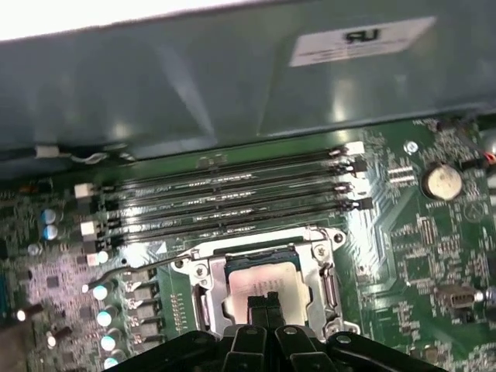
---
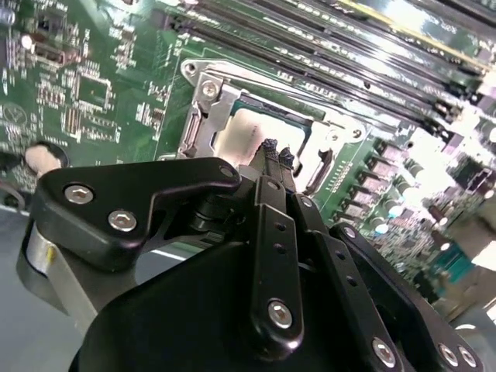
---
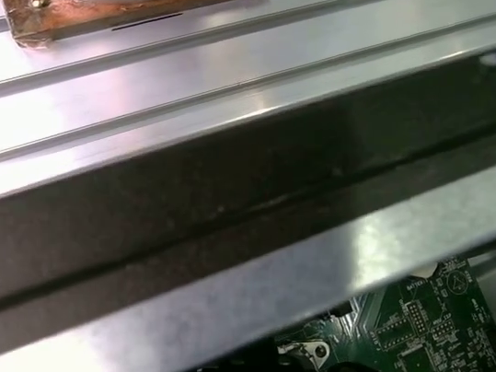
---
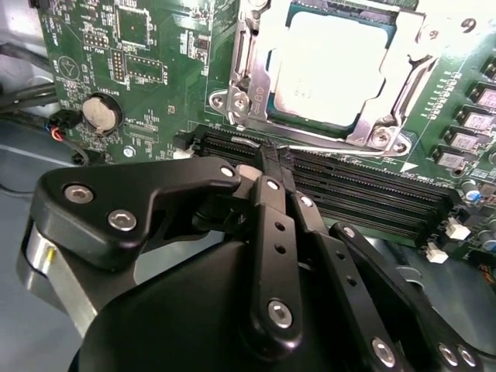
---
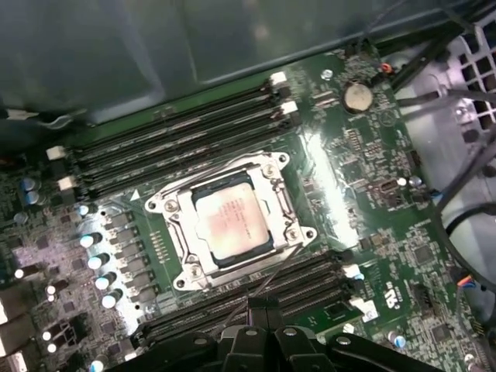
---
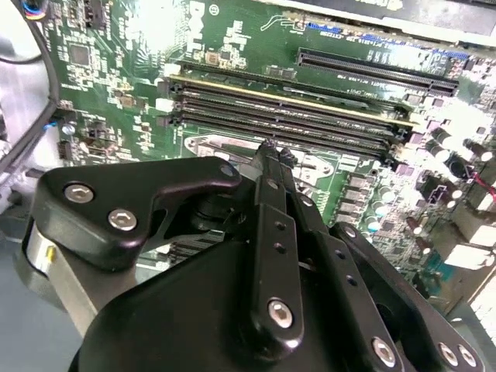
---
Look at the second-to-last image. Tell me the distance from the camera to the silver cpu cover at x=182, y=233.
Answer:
20.3 cm from the camera.
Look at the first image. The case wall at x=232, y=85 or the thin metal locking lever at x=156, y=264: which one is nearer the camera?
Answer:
I'd say the case wall.
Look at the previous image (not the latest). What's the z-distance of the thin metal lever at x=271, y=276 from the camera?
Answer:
About 21.0 cm from the camera.
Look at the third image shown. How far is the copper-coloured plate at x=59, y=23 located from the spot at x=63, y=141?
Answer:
6.8 cm
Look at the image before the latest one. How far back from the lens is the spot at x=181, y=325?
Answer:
I'd say 20.3 cm.
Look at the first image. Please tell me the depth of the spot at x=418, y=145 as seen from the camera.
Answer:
Around 18.4 cm.
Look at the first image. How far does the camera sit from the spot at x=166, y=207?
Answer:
It's 17.9 cm away.
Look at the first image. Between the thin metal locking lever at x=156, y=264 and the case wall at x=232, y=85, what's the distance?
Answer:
The distance is about 12.5 cm.
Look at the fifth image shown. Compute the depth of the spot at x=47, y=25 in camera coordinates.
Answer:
It's 11.0 cm away.
